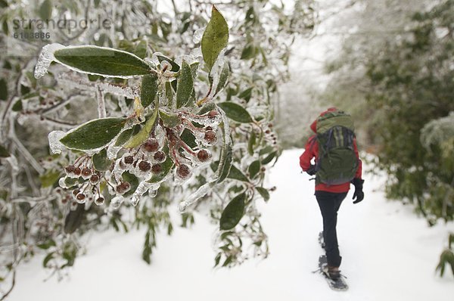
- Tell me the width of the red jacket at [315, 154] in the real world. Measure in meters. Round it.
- about 0.6 m
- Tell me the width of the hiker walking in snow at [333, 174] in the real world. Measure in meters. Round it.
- about 0.6 m
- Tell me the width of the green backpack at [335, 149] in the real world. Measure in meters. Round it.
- about 0.3 m
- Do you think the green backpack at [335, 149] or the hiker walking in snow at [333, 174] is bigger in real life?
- the hiker walking in snow
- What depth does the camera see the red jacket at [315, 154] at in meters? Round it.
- about 4.0 m
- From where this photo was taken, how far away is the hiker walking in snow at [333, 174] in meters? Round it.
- about 3.8 m
